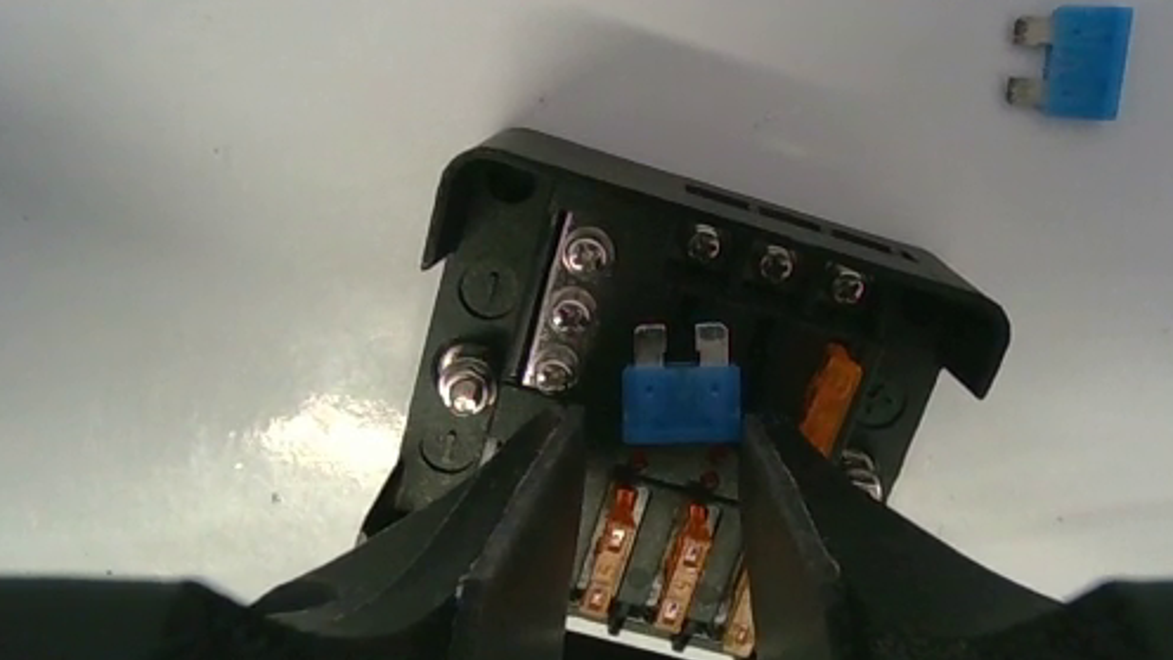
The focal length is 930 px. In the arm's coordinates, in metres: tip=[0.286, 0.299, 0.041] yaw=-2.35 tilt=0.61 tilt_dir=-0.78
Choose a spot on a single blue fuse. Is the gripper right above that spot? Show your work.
Single blue fuse: at (682, 405)
Going straight down, the gripper lands at: (643, 427)
Error right in the picture ≈ 0.006 m
Error up in the picture ≈ 0.003 m
Picture right, in the arm's axes = (cos(yaw), sin(yaw)) = (cos(-2.35), sin(-2.35)) = (-0.703, -0.711)
Picture up, in the arm's axes = (-sin(yaw), cos(yaw)) = (0.711, -0.703)
Move = error right × picture right + error up × picture up = 0.006 × (-0.703, -0.711) + 0.003 × (0.711, -0.703) = (-0.002, -0.006) m
Target = tip + move = (0.286, 0.299) + (-0.002, -0.006) = (0.284, 0.293) m
Distance to move = √((-0.002)² + (-0.006)²) = 0.006 m
Lined up (within 0.02 m)? 0.006 < 0.02, so yes
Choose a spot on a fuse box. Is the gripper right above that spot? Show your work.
Fuse box: at (509, 244)
Going straight down, the gripper lands at: (643, 427)
Error right in the picture ≈ -0.022 m
Error up in the picture ≈ 0.028 m
Picture right, in the arm's axes = (cos(yaw), sin(yaw)) = (cos(-2.35), sin(-2.35)) = (-0.703, -0.711)
Picture up, in the arm's axes = (-sin(yaw), cos(yaw)) = (0.711, -0.703)
Move = error right × picture right + error up × picture up = -0.022 × (-0.703, -0.711) + 0.028 × (0.711, -0.703) = (0.035, -0.004) m
Target = tip + move = (0.286, 0.299) + (0.035, -0.004) = (0.321, 0.295) m
Distance to move = √(0.035² + (-0.004)²) = 0.035 m
Lined up (within 0.02 m)? 0.035 ≥ 0.02, so no
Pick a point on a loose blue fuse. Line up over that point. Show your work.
Loose blue fuse: at (1084, 60)
Going straight down, the gripper lands at: (643, 427)
Error right in the picture ≈ 0.075 m
Error up in the picture ≈ 0.057 m
Picture right, in the arm's axes = (cos(yaw), sin(yaw)) = (cos(-2.35), sin(-2.35)) = (-0.703, -0.711)
Picture up, in the arm's axes = (-sin(yaw), cos(yaw)) = (0.711, -0.703)
Move = error right × picture right + error up × picture up = 0.075 × (-0.703, -0.711) + 0.057 × (0.711, -0.703) = (-0.012, -0.093) m
Target = tip + move = (0.286, 0.299) + (-0.012, -0.093) = (0.274, 0.206) m
Distance to move = √((-0.012)² + (-0.093)²) = 0.094 m
Lined up before moving (within 0.02 m)? 0.094 ≥ 0.02, so no
